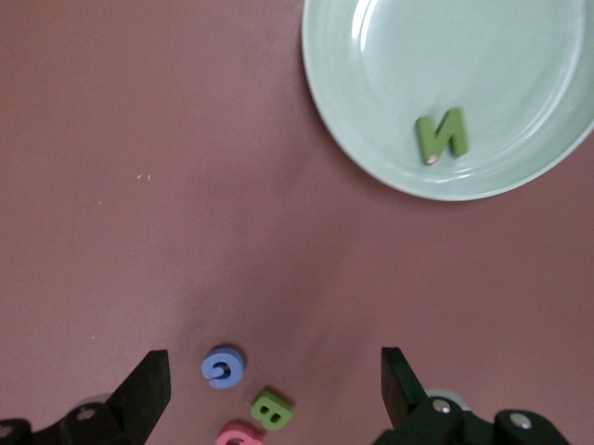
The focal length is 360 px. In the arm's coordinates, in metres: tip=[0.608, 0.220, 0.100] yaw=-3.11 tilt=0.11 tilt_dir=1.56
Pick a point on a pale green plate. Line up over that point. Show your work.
Pale green plate: pixel (391, 62)
Spot straight below the gripper: (283, 271)
Error right in the image ≈ 0.074 m
Error up in the image ≈ 0.145 m
Image right, in the arm's axes = (cos(yaw), sin(yaw)) = (cos(-3.11), sin(-3.11)) = (-1.000, -0.032)
Image up, in the arm's axes = (-sin(yaw), cos(yaw)) = (0.032, -1.000)
Move = error right × image right + error up × image up = 0.074 × (-1.000, -0.032) + 0.145 × (0.032, -1.000) = (-0.069, -0.147) m
Goal = tip + move = (0.608, 0.220) + (-0.069, -0.147) = (0.539, 0.073) m
Distance to move = √((-0.069)² + (-0.147)²) = 0.162 m
Already lined up (within 0.02 m)? 0.162 ≥ 0.02, so no
